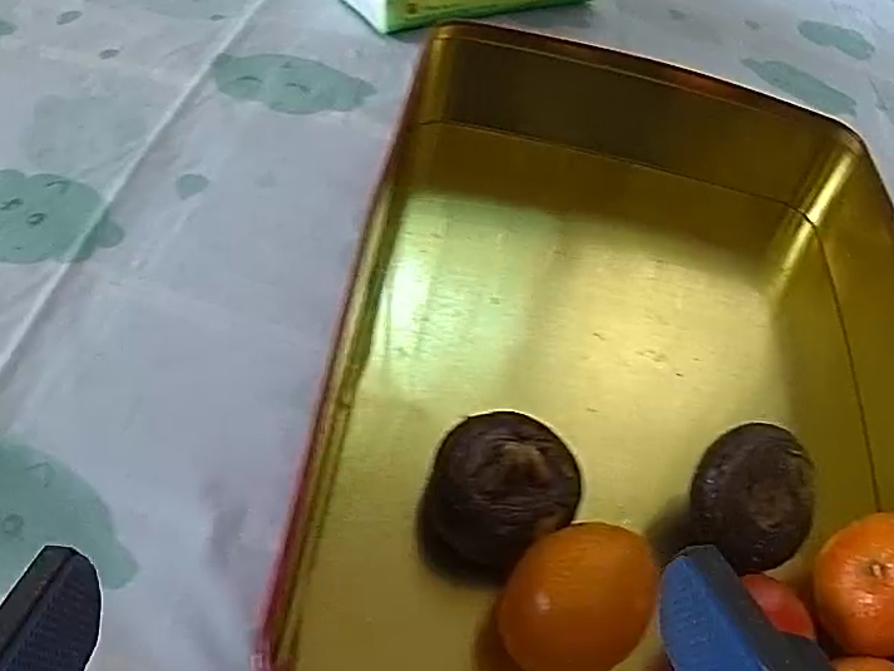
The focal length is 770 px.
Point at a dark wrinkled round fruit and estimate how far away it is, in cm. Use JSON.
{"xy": [507, 478], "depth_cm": 17.9}
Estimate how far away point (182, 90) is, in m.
0.304
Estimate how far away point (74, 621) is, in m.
0.096
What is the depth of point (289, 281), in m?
0.245
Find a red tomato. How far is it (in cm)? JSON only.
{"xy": [785, 597], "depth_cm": 16.1}
